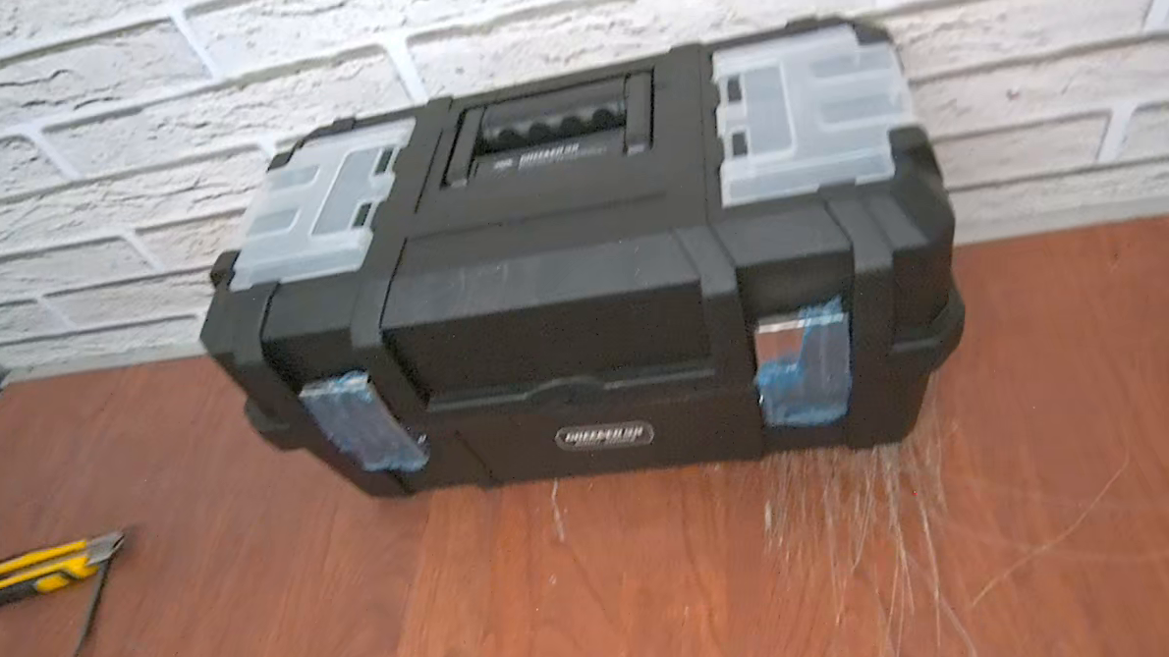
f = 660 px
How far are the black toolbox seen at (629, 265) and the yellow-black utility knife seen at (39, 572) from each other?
52.3 cm.
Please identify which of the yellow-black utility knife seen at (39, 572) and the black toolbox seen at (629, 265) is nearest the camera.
The black toolbox.
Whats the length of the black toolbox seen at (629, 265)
38.7 cm.
